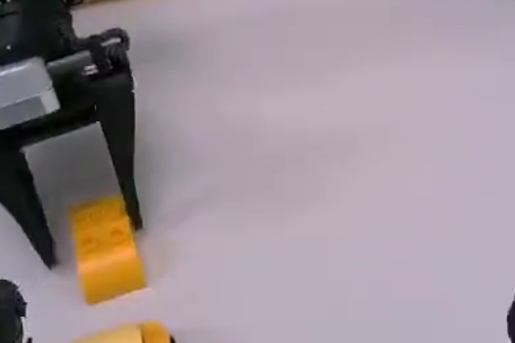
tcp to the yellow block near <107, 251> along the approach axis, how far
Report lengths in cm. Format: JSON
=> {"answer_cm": 14.5}
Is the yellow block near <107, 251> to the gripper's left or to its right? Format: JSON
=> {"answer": "left"}
